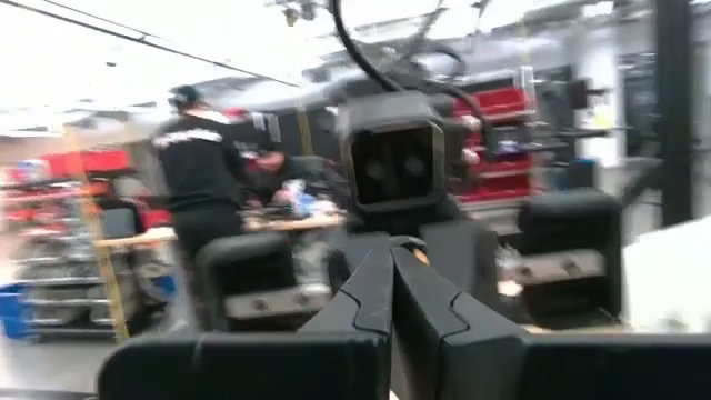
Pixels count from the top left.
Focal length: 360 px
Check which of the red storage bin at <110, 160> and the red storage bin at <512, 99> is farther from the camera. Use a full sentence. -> In terms of distance to the camera, between the red storage bin at <110, 160> and the red storage bin at <512, 99> the larger belongs to the red storage bin at <512, 99>.
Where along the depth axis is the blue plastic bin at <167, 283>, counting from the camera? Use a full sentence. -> Along the camera's viewing axis, the blue plastic bin at <167, 283> is 315.9 cm out.
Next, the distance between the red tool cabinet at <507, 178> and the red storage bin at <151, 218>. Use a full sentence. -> The red tool cabinet at <507, 178> and the red storage bin at <151, 218> sit about 350.7 cm from each other.
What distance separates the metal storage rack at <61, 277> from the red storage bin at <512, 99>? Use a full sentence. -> In the real scene, the metal storage rack at <61, 277> and the red storage bin at <512, 99> are separated by 445.4 cm, point to point.
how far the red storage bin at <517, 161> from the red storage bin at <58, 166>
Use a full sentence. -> The red storage bin at <58, 166> lies at a distance from the red storage bin at <517, 161> of about 417.4 cm.
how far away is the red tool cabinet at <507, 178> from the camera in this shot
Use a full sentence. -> From the viewpoint of this photo, the red tool cabinet at <507, 178> is 404.6 cm away.
